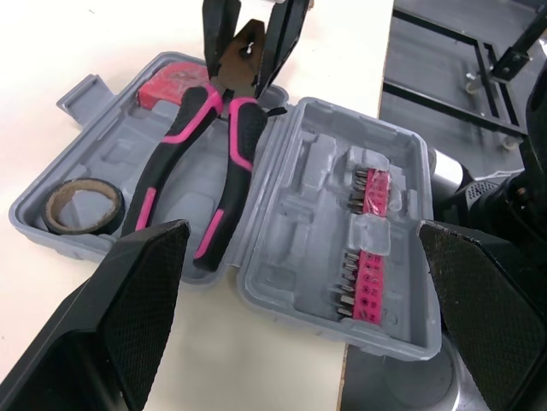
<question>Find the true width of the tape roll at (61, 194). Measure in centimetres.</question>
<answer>4.4 centimetres</answer>
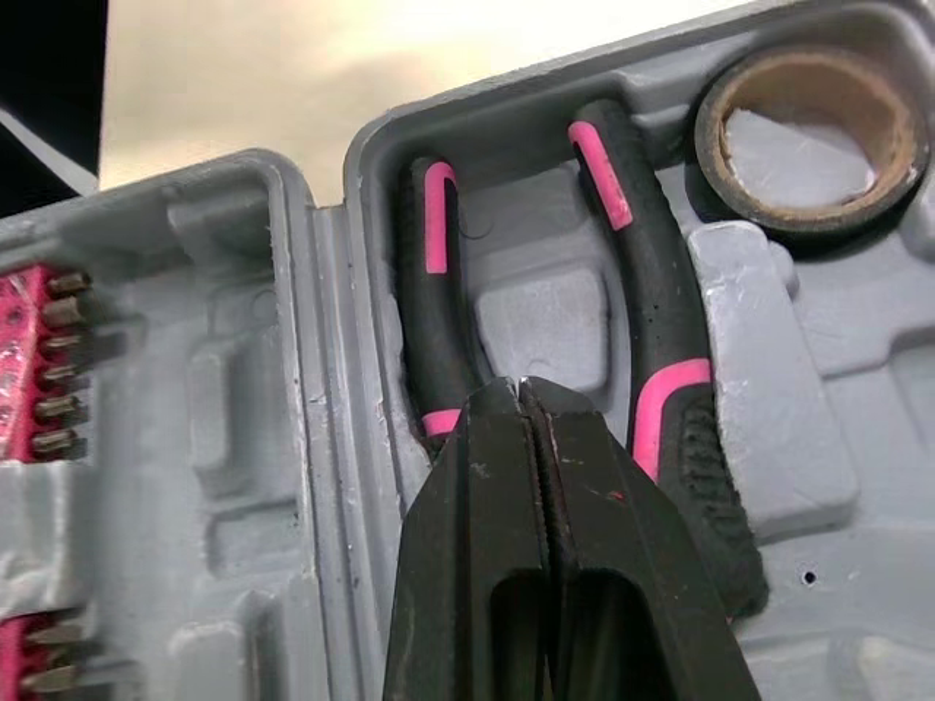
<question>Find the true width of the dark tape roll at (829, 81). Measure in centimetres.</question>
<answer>4.0 centimetres</answer>
